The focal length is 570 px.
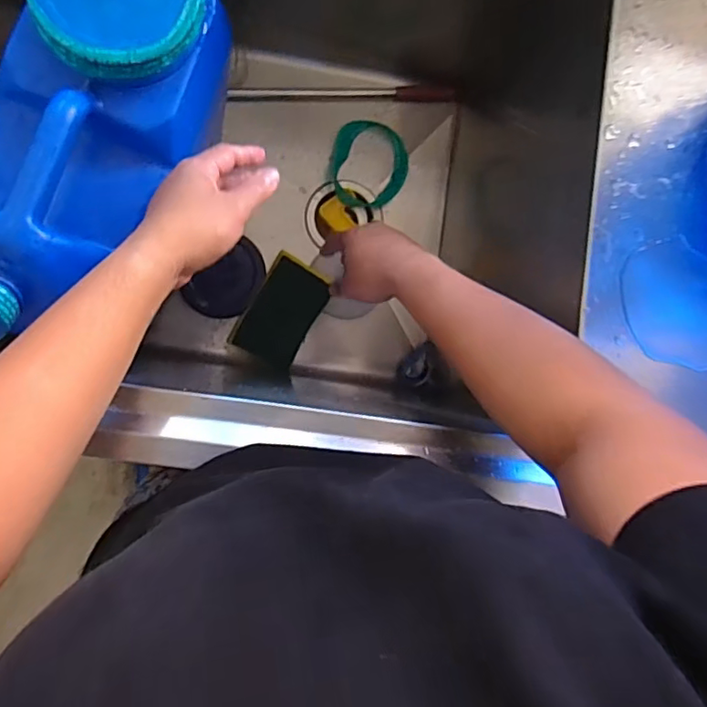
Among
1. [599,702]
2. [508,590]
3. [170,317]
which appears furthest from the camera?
[170,317]

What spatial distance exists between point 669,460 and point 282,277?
0.56m

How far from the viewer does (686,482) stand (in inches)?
11.29

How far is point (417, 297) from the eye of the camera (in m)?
0.47

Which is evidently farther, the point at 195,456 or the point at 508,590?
the point at 195,456

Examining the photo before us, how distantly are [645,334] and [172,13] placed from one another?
451mm

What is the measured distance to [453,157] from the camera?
0.84m

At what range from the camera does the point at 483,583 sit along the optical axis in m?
0.21

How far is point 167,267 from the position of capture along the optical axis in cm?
34.8

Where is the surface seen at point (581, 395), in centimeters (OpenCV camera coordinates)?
(13.0, 2.0, 35.2)

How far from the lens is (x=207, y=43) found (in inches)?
16.57

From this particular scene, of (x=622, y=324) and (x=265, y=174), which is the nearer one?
(x=265, y=174)

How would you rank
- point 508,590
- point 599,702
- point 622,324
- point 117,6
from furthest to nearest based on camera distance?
1. point 622,324
2. point 117,6
3. point 508,590
4. point 599,702

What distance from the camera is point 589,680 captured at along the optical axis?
0.623ft

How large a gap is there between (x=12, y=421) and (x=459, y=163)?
2.367 ft

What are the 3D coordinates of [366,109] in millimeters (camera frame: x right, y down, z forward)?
(15, -375, 815)

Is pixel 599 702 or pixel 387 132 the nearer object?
pixel 599 702

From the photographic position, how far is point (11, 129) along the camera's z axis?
0.40m

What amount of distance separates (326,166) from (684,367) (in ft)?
1.76

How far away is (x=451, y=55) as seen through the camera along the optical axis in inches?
34.19

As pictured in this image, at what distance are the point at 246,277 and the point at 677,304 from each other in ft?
1.67

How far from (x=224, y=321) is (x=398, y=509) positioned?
58.6cm

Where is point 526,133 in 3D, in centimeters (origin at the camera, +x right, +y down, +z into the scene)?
(23.8, -31.5, 78.2)
